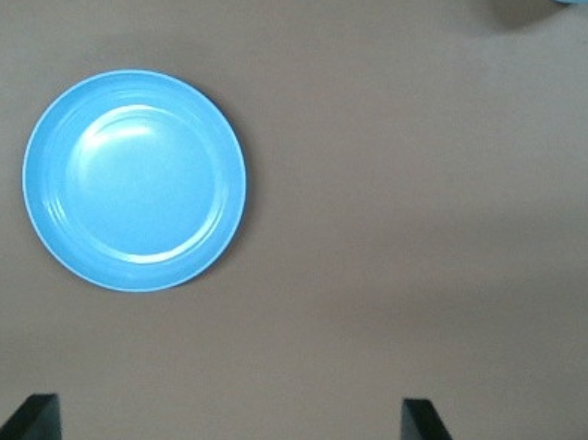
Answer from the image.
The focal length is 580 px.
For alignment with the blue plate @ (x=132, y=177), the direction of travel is left.
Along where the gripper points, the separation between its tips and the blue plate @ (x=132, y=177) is 38.0 cm.
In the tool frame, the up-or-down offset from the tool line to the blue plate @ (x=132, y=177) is 3.8 cm up.
